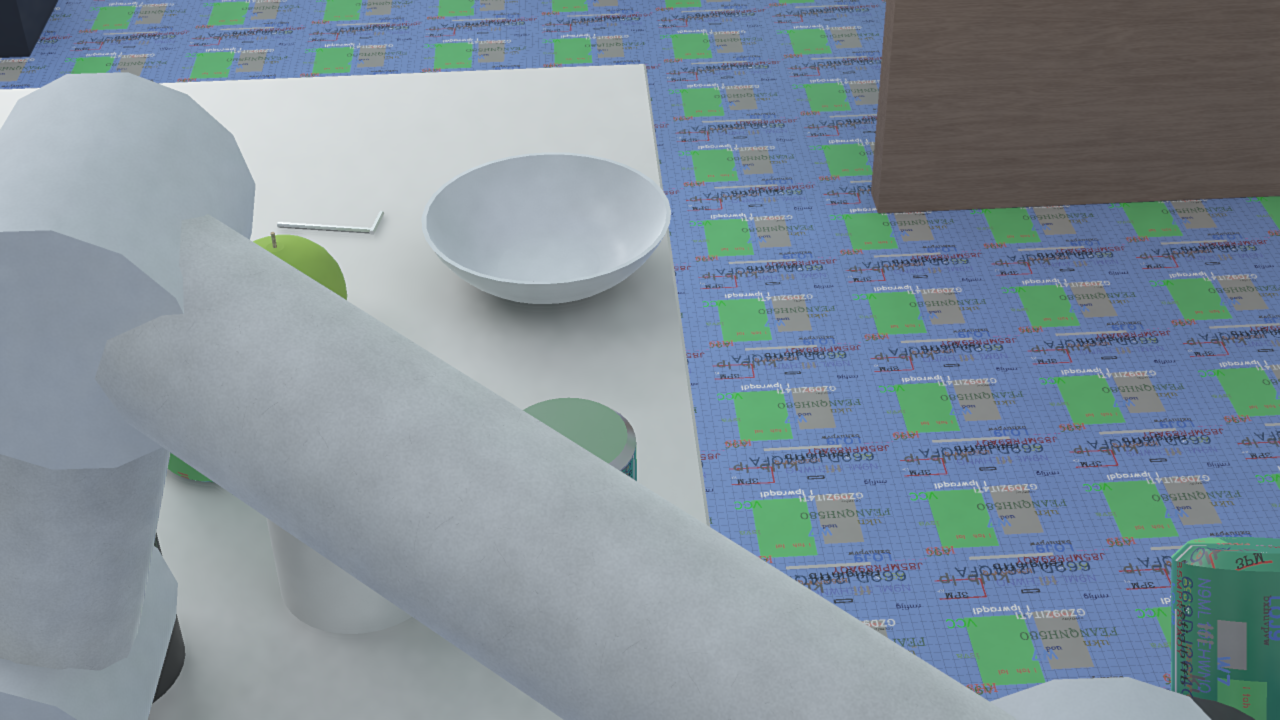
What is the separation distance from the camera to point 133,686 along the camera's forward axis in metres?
0.612

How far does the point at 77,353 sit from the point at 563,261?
64.9 centimetres

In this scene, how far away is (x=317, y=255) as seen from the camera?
1.019 meters

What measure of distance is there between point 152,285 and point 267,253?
0.139ft

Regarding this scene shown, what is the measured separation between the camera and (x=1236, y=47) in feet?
8.663

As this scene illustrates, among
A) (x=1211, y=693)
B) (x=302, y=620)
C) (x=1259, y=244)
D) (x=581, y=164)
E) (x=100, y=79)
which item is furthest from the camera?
(x=1259, y=244)

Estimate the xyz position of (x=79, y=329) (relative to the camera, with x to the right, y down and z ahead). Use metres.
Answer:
(-0.160, -0.009, 0.478)

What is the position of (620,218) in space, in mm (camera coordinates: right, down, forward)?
(-13, -96, 1139)

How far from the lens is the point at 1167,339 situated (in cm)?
249.5

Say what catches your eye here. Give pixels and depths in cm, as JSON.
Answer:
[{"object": "bowl", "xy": [546, 225], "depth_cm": 115.3}]

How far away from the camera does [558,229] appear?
115.1cm

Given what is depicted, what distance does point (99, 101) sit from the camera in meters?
0.518

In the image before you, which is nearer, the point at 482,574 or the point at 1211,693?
the point at 482,574

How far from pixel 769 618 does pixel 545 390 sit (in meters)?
0.589

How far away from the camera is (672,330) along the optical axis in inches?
41.81

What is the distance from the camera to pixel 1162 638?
79.14 inches

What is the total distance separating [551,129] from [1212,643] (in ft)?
2.467

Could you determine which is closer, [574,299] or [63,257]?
[63,257]
